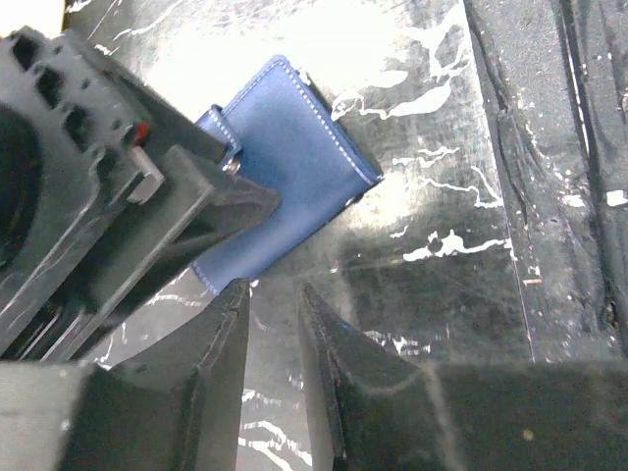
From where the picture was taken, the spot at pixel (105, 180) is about four inches away.
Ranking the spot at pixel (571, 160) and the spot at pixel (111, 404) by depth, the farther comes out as the spot at pixel (571, 160).
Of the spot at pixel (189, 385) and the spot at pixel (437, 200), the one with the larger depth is the spot at pixel (437, 200).
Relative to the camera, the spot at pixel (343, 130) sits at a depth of eight inches.
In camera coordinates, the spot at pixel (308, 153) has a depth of eight inches.
